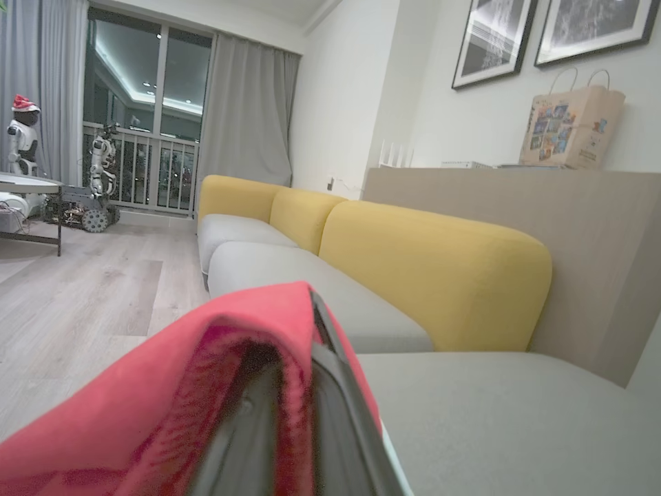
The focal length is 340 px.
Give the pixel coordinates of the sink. can't see any sink
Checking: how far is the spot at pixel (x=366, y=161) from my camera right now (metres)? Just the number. 2.19
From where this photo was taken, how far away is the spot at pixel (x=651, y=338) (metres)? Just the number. 0.98
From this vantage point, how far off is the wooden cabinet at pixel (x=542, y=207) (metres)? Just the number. 1.12
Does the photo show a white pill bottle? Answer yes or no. no
